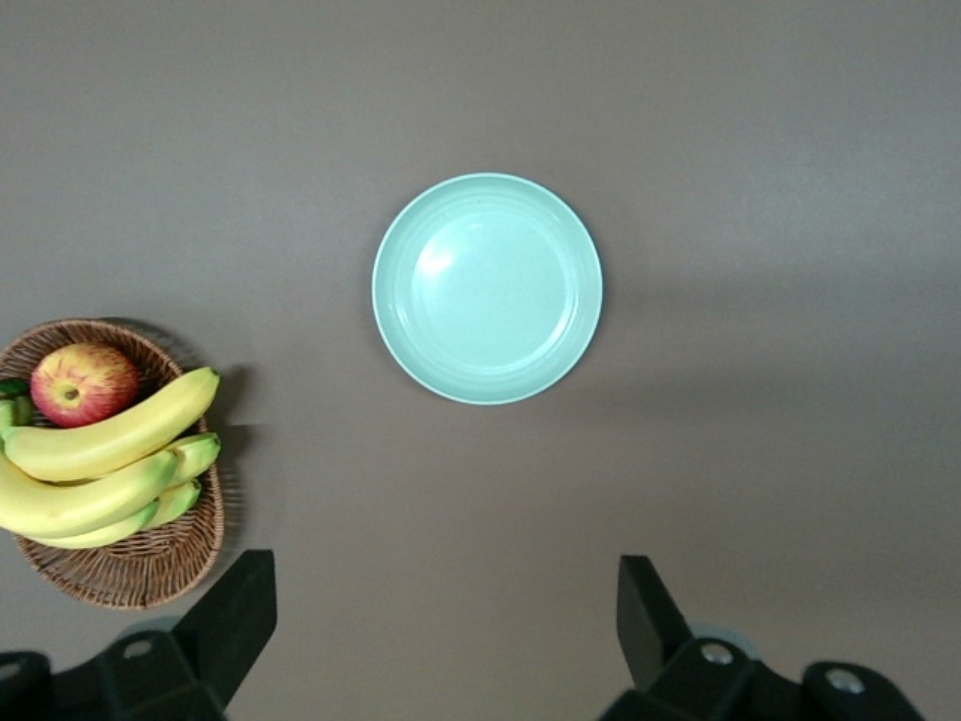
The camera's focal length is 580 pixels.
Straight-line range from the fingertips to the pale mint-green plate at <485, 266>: 385 mm.
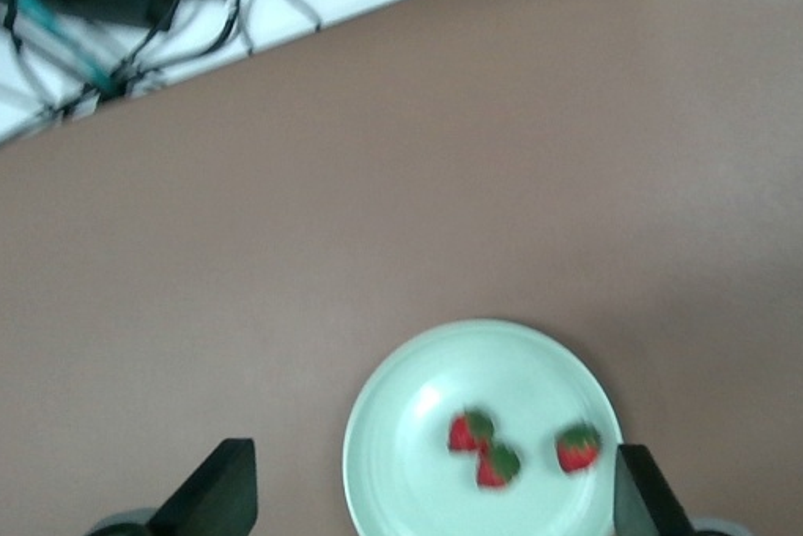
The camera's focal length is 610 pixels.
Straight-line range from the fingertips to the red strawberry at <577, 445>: 286 mm.
